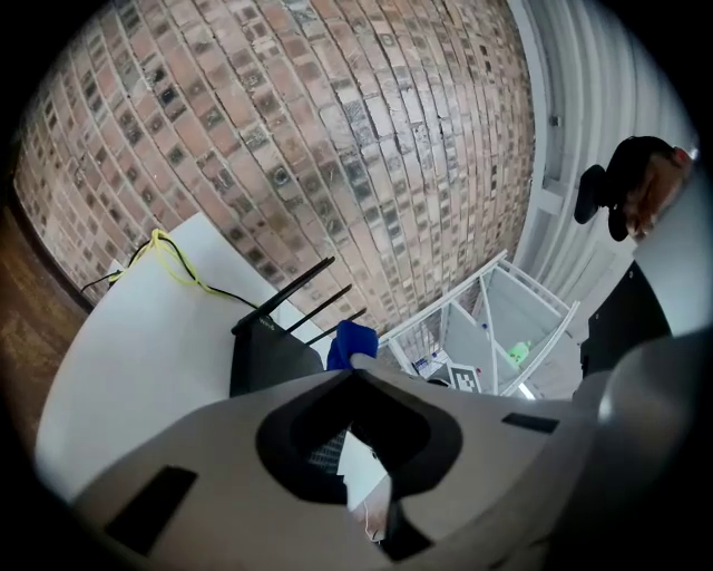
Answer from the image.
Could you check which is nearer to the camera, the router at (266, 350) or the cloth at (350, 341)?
the cloth
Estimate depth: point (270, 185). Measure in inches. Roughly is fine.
approx. 14 in
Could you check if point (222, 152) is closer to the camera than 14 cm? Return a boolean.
false
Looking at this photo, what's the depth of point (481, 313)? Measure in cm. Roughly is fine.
approx. 135 cm
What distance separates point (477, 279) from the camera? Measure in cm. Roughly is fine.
approx. 96 cm
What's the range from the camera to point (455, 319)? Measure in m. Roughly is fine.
approx. 1.03 m
